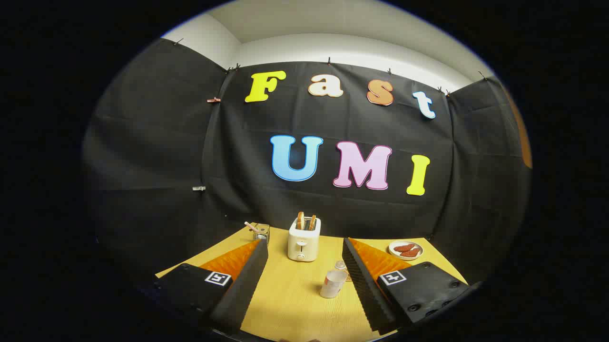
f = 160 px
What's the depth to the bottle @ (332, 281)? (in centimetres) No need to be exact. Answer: 30 cm
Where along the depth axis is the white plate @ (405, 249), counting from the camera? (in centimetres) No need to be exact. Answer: 58 cm
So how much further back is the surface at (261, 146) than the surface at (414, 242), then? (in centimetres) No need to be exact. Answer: 29 cm
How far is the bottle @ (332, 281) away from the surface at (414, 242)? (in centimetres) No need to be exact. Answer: 61 cm
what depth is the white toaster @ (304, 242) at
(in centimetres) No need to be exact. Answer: 52 cm
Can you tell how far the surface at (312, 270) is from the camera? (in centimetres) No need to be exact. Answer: 48 cm
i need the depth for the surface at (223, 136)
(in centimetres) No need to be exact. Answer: 90 cm
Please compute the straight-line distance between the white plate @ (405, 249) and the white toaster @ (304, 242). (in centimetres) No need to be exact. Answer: 51 cm
